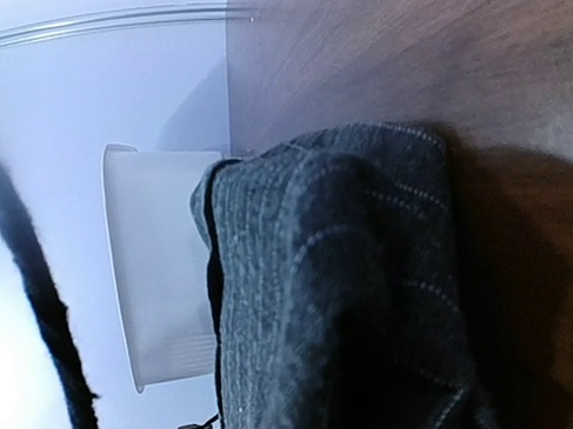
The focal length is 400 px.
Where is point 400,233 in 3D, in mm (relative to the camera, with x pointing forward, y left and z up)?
(64, -19, -3)

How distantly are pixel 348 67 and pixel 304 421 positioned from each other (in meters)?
0.11

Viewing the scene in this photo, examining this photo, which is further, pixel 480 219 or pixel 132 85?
pixel 132 85

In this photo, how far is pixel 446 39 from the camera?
0.232 ft

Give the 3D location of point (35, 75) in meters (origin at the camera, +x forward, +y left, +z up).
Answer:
(0.677, 0.511, 0.293)

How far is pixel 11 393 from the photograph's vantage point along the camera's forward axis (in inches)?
26.88

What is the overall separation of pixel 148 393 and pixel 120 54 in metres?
0.71

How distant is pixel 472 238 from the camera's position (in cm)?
7.0

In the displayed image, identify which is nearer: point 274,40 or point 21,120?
point 274,40

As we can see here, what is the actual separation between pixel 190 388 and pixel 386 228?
0.83m

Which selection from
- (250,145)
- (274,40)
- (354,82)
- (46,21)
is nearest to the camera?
(354,82)

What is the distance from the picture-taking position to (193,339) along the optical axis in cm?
49.3

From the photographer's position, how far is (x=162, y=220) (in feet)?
1.51

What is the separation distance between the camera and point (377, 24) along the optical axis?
100 millimetres

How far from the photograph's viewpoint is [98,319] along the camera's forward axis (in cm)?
72.9

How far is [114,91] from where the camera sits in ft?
2.35

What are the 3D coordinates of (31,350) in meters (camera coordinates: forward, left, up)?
(0.695, 0.545, -0.284)

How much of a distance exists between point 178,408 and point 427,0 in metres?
0.88

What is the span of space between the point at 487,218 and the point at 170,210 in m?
0.43

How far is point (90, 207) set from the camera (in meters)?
0.72

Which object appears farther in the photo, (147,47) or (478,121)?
(147,47)

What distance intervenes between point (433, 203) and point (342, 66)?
0.263 feet

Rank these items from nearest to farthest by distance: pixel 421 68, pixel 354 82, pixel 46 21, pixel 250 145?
pixel 421 68
pixel 354 82
pixel 250 145
pixel 46 21
